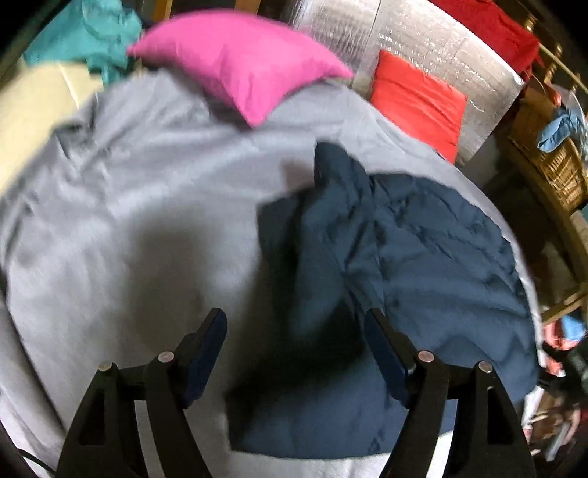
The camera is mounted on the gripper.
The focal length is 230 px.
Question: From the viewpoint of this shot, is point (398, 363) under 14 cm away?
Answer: yes

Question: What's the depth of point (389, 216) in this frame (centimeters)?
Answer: It's roughly 19.9 cm from the lens.

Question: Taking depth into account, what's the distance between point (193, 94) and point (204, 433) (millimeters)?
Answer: It comes to 506 mm.

